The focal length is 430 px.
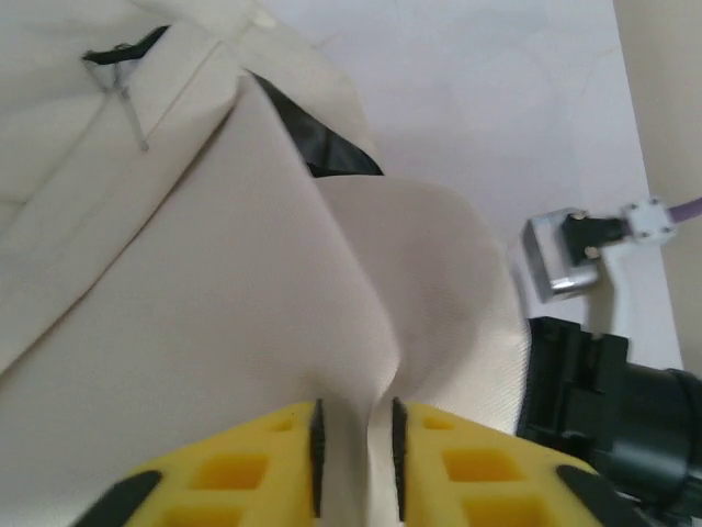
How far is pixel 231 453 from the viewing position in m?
0.071

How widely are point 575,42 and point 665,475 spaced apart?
48.0 centimetres

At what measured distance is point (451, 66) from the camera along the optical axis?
1.291 feet

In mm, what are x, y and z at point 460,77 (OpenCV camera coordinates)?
(100, -170, 398)

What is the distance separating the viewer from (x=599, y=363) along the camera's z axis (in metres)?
0.170

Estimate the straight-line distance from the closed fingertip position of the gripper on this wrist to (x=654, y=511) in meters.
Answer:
0.171

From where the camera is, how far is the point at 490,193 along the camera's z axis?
0.404 m

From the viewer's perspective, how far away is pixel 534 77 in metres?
0.450

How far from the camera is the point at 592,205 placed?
48.0 centimetres

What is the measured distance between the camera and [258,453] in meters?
0.071

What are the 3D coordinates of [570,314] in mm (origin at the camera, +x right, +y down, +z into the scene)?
(226, 55, 442)

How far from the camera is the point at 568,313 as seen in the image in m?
0.440

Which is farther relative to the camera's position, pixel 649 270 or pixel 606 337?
pixel 649 270

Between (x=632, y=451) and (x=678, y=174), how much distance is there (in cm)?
51.3

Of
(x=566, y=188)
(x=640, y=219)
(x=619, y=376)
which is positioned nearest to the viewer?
(x=619, y=376)

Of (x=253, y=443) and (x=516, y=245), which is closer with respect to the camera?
(x=253, y=443)

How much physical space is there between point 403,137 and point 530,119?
16.7 cm

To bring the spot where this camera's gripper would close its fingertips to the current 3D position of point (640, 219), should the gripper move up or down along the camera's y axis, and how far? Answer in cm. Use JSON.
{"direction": "up", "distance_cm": 5.5}

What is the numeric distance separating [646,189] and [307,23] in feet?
1.522

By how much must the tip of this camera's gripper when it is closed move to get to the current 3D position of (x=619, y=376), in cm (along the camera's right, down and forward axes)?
(10.3, 1.1, 7.5)

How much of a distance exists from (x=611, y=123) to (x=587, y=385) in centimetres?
45.5

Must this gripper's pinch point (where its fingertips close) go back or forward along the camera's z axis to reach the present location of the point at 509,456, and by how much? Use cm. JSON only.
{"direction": "back", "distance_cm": 2.7}

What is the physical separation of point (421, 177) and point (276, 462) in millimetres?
324

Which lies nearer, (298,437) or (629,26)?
(298,437)

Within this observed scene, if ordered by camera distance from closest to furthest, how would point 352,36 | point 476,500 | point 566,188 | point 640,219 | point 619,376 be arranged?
point 476,500
point 619,376
point 640,219
point 352,36
point 566,188

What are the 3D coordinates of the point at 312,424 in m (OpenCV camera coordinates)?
(-0.007, 0.030, 0.079)

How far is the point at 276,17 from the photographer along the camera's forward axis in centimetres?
31.4
